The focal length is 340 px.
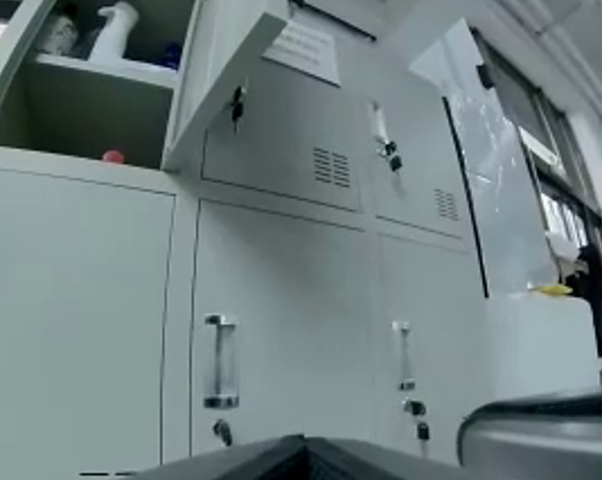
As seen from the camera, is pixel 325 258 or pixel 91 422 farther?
pixel 325 258

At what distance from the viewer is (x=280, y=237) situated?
1.525ft

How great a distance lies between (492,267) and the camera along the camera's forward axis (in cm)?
77.4

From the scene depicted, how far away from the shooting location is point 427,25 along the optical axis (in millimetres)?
1478

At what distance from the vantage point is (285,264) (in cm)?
45.4

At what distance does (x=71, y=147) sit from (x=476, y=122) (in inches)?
42.92

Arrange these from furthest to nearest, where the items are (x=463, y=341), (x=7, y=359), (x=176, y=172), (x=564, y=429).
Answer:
(x=463, y=341) → (x=176, y=172) → (x=7, y=359) → (x=564, y=429)

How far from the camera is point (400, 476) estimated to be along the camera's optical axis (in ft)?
0.239

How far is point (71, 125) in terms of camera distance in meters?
0.570

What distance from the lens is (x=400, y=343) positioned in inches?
19.99

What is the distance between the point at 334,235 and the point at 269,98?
0.250m

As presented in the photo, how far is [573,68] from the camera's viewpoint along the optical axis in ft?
13.283

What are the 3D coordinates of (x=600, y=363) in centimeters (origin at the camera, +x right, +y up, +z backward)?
(129.6, -50.9, -112.6)

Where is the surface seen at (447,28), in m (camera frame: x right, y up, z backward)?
(0.709, 1.050, -1.472)

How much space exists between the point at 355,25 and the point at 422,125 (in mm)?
1161

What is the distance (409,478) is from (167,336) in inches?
13.22

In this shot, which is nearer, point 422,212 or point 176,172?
point 176,172

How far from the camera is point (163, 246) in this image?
0.384 metres

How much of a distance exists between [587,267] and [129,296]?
2472mm

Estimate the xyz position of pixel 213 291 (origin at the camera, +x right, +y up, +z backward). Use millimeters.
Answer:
(-105, -61, -395)

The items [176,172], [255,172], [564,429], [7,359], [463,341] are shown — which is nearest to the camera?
[564,429]

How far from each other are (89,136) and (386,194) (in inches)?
23.02

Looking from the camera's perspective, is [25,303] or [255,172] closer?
[25,303]
